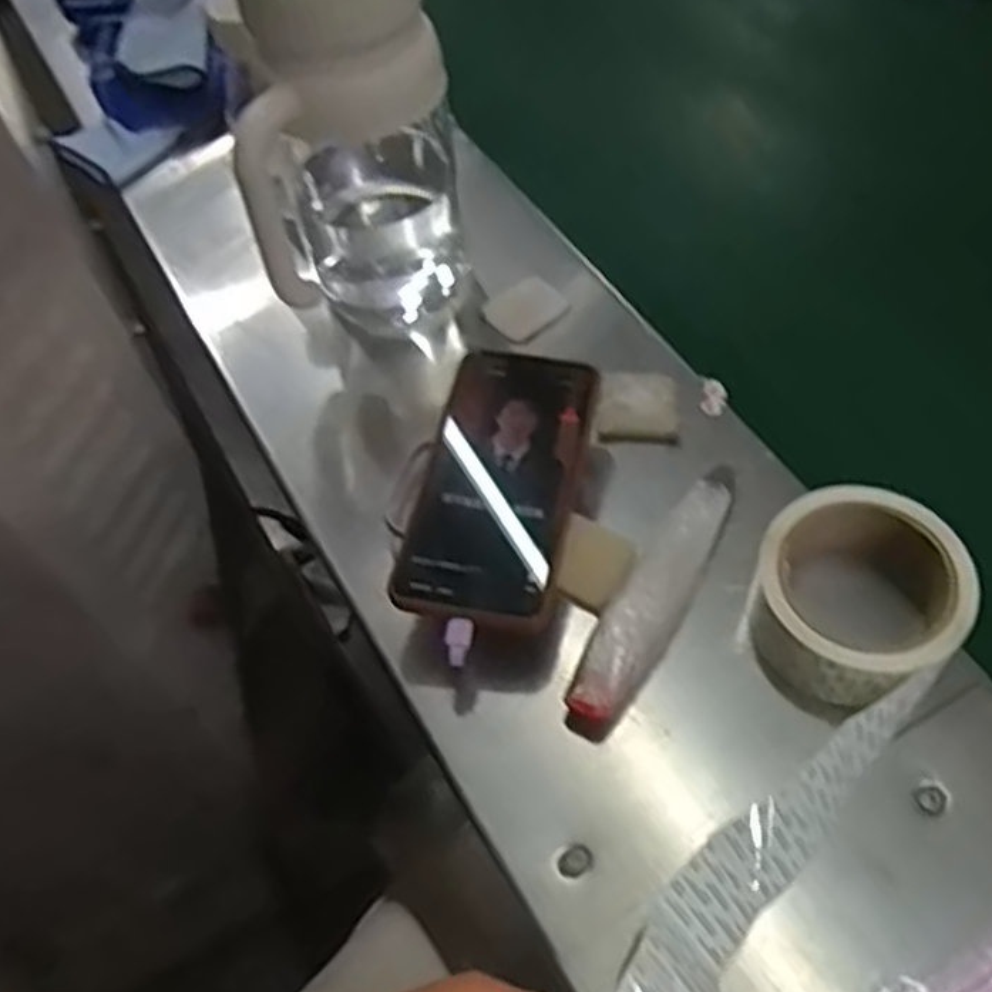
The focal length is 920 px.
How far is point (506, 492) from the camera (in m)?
0.462
